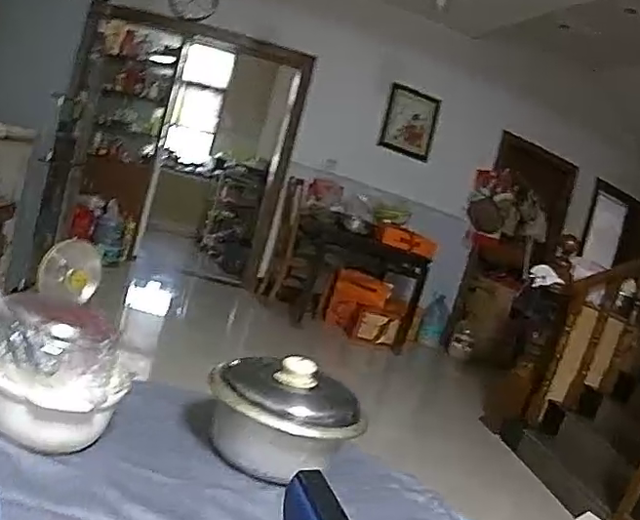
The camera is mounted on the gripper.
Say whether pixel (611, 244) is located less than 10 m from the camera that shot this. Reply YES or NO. YES.
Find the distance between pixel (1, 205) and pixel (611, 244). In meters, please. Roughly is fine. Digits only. 6.1
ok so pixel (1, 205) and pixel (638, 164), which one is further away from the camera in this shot pixel (638, 164)
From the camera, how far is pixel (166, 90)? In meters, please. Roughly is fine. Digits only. 4.7
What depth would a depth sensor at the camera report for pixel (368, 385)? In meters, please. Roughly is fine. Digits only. 3.4
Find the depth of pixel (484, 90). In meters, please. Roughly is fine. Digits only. 5.2
